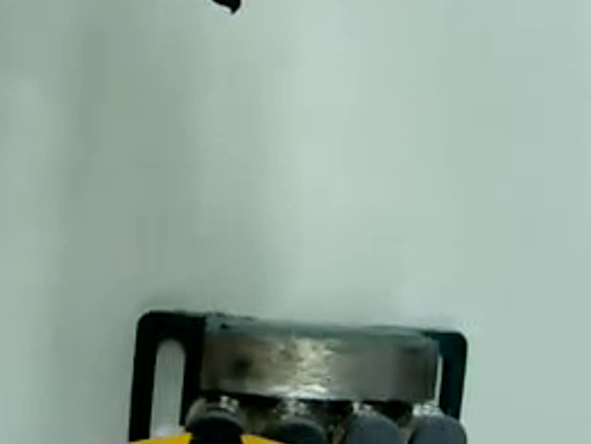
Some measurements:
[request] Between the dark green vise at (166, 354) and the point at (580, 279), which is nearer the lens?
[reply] The dark green vise at (166, 354) is nearer.
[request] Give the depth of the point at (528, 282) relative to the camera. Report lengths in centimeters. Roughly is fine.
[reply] Roughly 21cm.
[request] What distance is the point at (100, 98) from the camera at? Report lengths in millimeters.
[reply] Roughly 202mm from the viewpoint.
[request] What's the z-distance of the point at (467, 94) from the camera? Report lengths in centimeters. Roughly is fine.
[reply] It's roughly 22cm from the lens.
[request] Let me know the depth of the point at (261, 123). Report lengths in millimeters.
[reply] Roughly 208mm from the viewpoint.
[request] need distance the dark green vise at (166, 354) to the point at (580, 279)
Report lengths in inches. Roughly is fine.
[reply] Best guess: 8in.
